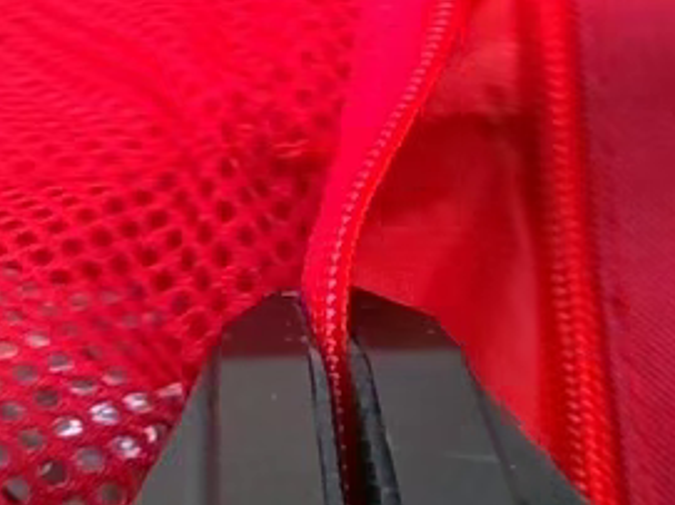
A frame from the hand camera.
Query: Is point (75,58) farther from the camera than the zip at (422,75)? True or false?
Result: True.
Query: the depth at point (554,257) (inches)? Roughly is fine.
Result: 4 inches, roughly.
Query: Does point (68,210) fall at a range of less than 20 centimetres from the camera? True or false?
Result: True.
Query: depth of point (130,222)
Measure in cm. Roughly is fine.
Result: Roughly 11 centimetres from the viewpoint.
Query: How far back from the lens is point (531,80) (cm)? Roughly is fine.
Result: 11 centimetres or so.
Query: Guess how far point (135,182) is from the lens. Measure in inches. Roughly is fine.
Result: The camera is 5 inches from point (135,182).
